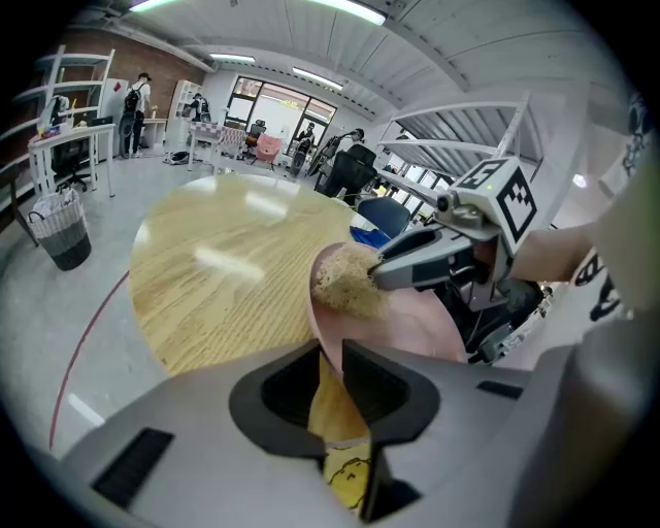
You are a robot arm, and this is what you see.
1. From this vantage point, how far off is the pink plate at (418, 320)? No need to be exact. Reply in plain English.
It's about 0.22 meters away.
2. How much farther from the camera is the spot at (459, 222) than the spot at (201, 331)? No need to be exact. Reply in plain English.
0.03 meters farther.
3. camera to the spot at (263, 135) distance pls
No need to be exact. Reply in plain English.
Looks like 3.42 meters.
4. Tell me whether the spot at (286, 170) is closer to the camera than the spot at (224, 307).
No
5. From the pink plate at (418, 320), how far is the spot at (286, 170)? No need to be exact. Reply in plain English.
It's about 5.32 meters.
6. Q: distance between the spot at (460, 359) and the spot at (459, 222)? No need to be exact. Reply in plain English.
The distance is about 0.20 meters.
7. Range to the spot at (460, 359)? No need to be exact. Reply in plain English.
Depth: 0.17 meters.
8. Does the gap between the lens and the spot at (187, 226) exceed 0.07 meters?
Yes
